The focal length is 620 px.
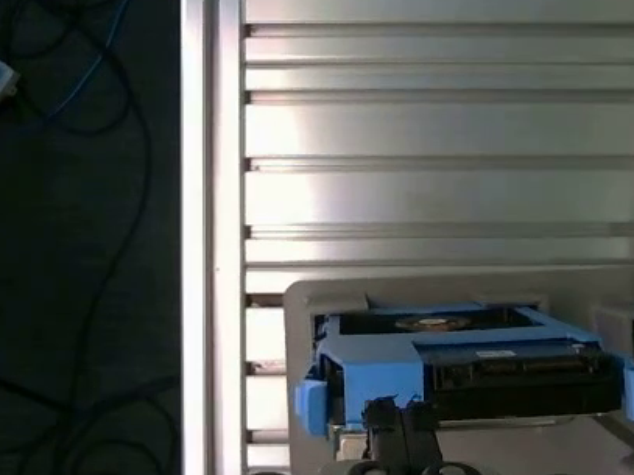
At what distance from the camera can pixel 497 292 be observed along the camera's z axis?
34.5 cm

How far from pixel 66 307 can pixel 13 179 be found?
0.27m

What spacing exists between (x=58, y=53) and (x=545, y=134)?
43.32 inches

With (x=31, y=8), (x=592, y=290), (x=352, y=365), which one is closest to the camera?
(x=352, y=365)

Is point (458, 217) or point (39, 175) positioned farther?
point (39, 175)

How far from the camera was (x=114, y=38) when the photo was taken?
119.6 centimetres

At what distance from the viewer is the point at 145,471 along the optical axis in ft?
4.00

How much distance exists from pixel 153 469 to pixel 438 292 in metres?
1.03

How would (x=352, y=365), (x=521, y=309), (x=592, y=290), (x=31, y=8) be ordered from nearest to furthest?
1. (x=352, y=365)
2. (x=521, y=309)
3. (x=592, y=290)
4. (x=31, y=8)

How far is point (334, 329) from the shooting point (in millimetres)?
280

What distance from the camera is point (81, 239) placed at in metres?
1.21

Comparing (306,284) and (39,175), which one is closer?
(306,284)

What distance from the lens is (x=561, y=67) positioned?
0.35 m

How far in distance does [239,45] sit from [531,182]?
0.623ft

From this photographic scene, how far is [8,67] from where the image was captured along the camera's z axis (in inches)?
46.89

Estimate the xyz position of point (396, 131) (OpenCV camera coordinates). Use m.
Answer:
(0.047, -0.062, 0.357)

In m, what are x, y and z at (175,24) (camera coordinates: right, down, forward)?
(-0.274, -0.414, 1.190)

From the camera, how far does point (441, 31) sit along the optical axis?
1.163 feet

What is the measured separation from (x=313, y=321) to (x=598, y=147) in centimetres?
19.5

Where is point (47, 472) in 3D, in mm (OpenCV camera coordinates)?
(-516, 451, 1230)

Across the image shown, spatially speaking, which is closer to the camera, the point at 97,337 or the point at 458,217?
the point at 458,217

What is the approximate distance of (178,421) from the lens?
3.974 feet

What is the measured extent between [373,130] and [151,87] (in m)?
0.94
